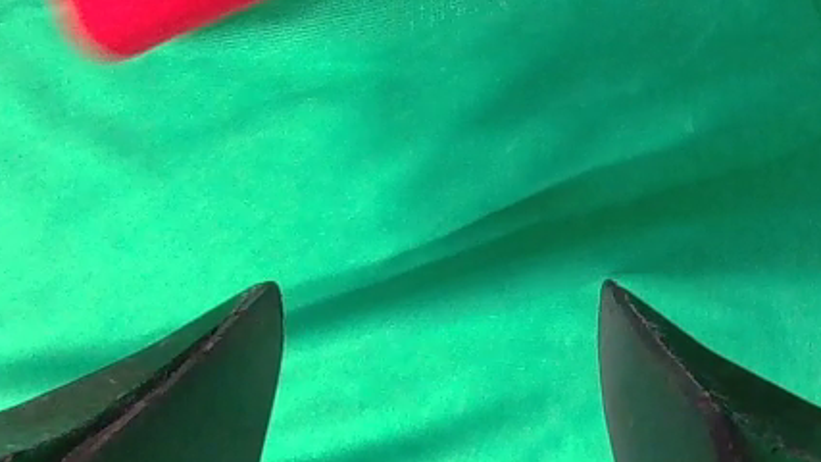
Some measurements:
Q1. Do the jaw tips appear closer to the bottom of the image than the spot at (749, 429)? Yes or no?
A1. No.

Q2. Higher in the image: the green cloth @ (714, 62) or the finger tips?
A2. The green cloth @ (714, 62).

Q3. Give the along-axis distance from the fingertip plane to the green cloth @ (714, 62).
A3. Roughly 1.1 inches.

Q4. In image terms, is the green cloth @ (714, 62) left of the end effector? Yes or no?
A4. no

